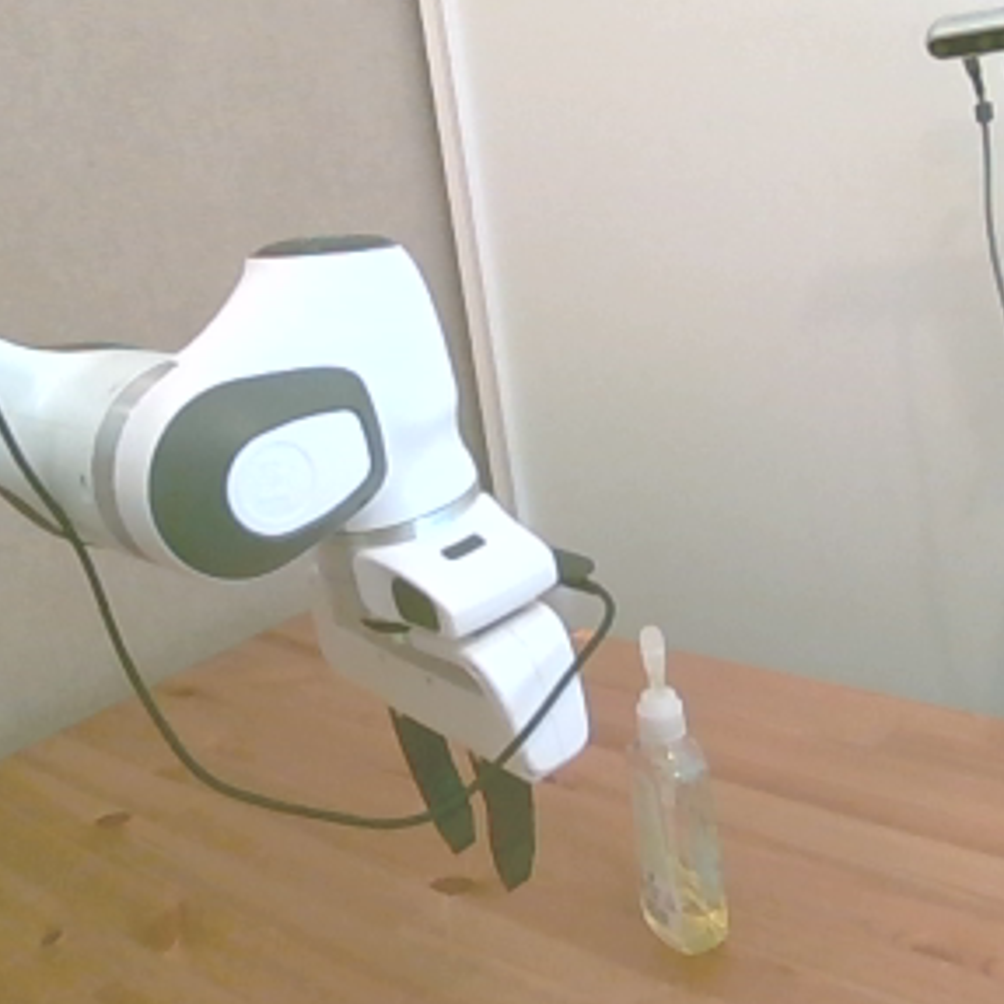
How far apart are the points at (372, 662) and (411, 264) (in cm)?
22.3
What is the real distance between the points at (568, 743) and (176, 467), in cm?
22.2
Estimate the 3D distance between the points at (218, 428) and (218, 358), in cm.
3.9
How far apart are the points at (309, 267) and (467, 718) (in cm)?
22.9
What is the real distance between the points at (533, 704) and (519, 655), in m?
0.024
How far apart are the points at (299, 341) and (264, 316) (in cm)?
1.8
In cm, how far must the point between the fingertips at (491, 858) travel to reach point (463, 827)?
2.8
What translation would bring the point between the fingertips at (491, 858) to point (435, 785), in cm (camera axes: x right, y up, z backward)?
-3.1, 3.9, -0.4
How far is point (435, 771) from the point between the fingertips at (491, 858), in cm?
5.6
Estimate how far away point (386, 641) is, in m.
0.717
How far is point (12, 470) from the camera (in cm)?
62.8
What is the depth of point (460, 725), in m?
0.679
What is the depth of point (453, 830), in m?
0.770
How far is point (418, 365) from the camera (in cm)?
63.3
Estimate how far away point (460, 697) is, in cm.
66.8
